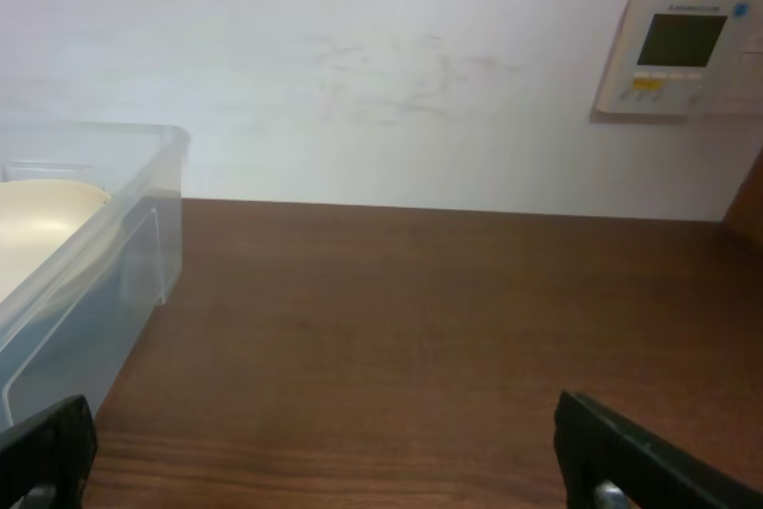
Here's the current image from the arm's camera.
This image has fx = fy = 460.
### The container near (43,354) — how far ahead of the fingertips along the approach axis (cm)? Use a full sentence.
The forward distance from the fingertips along the approach axis to the container near (43,354) is 10.7 centimeters.

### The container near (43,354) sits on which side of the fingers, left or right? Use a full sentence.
From the hand's current position, the container near (43,354) is to the left.

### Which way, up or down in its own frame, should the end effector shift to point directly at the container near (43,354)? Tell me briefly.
It's down in the gripper's frame.

